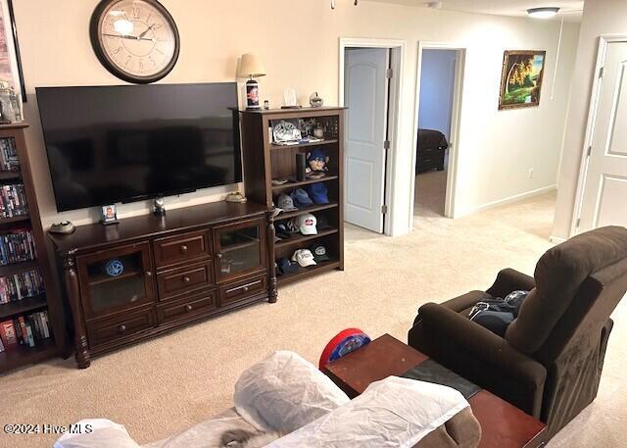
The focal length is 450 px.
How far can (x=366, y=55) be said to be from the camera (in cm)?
488

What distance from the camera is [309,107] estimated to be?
153 inches

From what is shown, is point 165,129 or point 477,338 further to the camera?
point 165,129

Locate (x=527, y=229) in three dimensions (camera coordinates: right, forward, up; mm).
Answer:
(2518, 5348, -69)

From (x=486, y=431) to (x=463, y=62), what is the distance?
4.54 metres

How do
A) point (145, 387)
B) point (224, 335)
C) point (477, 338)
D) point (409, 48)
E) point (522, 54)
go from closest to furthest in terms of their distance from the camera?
point (477, 338) → point (145, 387) → point (224, 335) → point (409, 48) → point (522, 54)

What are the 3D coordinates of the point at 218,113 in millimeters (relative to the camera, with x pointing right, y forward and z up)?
(-720, 3463, 843)

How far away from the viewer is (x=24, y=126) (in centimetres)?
254

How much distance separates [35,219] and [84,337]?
79cm

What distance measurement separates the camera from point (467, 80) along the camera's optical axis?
5.30m

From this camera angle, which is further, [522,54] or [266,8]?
[522,54]

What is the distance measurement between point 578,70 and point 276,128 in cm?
308

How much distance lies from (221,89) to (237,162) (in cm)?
57

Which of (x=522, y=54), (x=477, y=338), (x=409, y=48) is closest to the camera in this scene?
(x=477, y=338)

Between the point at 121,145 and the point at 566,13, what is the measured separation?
525cm

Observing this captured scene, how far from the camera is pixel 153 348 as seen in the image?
10.1 feet

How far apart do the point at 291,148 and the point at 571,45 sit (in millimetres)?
5149

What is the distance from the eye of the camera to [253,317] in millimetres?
3463

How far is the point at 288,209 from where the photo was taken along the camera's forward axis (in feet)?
12.7

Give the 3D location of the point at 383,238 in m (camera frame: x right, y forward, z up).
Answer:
(0.79, 5.10, -0.16)

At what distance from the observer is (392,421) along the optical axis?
1.05 metres

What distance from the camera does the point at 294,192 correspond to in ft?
13.3

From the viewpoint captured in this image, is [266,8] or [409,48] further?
[409,48]
